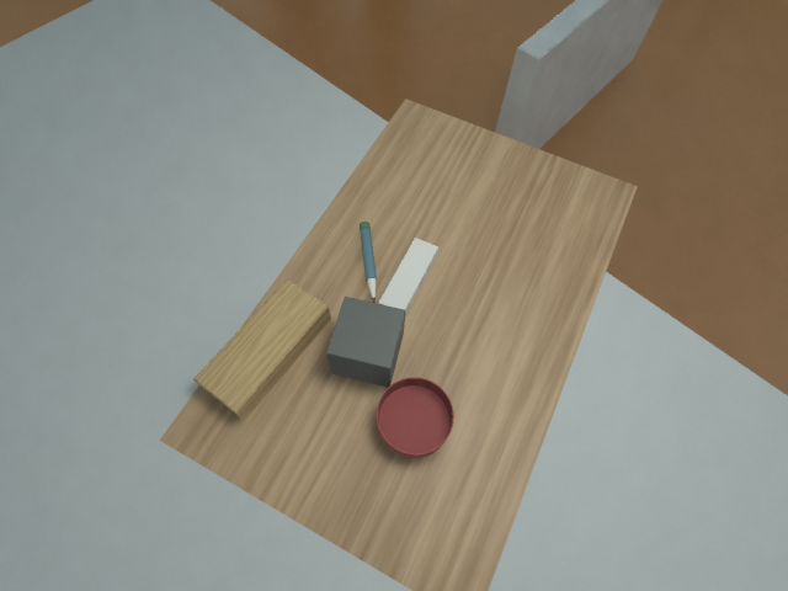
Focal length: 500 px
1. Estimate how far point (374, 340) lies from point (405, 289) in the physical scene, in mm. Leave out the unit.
82
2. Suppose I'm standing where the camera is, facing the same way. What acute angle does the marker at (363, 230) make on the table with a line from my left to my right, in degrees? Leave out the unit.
83
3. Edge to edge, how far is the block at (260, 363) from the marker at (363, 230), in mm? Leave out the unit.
44
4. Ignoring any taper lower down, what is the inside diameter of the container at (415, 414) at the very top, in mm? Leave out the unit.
63
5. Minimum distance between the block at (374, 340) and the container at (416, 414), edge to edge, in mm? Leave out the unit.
5
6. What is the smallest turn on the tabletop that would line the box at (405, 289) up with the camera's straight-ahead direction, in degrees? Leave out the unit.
24
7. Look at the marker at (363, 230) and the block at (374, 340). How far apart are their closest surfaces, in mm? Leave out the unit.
22
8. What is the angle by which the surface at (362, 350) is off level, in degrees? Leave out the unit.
0
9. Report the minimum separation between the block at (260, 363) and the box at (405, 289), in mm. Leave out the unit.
46
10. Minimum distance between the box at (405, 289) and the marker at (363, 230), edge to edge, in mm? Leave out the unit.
5
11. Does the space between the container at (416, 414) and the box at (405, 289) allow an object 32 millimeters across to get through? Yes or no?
yes
